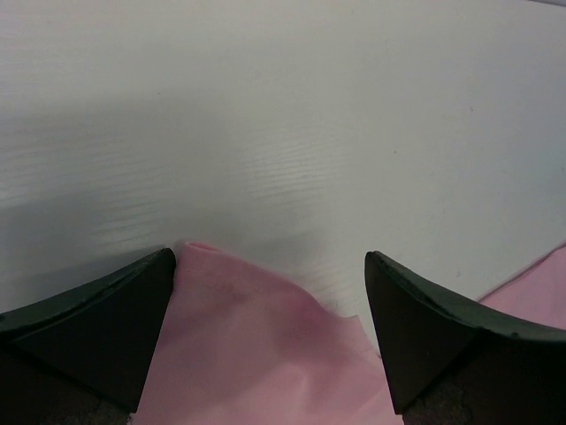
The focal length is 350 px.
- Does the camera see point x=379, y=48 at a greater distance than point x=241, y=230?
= Yes
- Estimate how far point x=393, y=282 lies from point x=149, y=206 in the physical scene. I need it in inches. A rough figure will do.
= 4
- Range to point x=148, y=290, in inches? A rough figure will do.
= 5
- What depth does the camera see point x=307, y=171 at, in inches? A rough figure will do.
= 7
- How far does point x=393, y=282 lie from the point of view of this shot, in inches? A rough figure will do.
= 4
